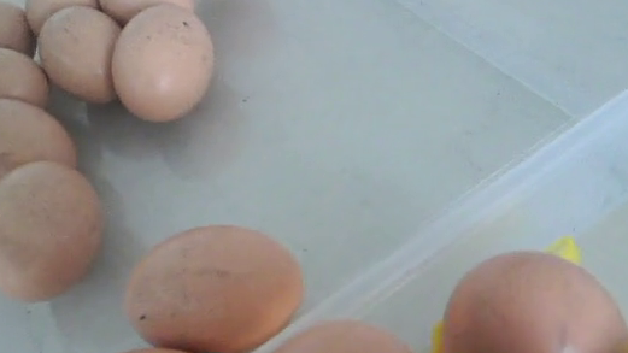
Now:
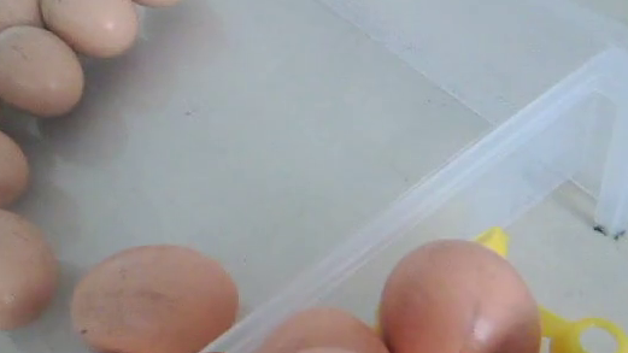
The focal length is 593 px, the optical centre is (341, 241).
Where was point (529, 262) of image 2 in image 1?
[618, 263]
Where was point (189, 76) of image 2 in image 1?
[245, 64]
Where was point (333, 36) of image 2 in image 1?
[395, 26]
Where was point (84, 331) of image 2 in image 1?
[143, 317]
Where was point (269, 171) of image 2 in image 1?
[328, 161]
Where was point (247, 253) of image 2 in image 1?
[306, 244]
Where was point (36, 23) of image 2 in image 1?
[91, 4]
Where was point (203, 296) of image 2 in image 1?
[268, 284]
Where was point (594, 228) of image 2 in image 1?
out of view
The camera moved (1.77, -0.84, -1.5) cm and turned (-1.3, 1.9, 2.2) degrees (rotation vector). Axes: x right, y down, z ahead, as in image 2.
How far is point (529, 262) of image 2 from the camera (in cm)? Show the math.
Match in image 1: (618, 263)
Lens distortion: small
With the camera's turn undone = (618, 263) rotated by (1.3, -1.9, -2.2) degrees = (595, 239)
Disparity in x = 595 − 529 = 66 px
Pixels from centre = 595 − 341 = 254 px
Depth = (focal length × move right − pixels from centre × move ahead) ÷ disparity = (593 × 1.77 − 254 × (-1.5)) ÷ 66 = (1049.61 − (-381)) ÷ 66 = 1430.61 ÷ 66 = 21.7 cm
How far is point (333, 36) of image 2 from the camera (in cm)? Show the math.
Match in image 1: (395, 26)
Lens distortion: small
With the camera's turn undone = (395, 26) rotated by (1.3, -1.9, -2.2) degrees = (367, 10)
Disparity in x = 367 − 333 = 34 px
Pixels from centre = 367 − 341 = 26 px
Depth = (focal length × move right − pixels from centre × move ahead) ÷ disparity = (593 × 1.77 − 26 × (-1.5)) ÷ 34 = (1049.61 − (-39)) ÷ 34 = 1088.61 ÷ 34 = 32.0 cm
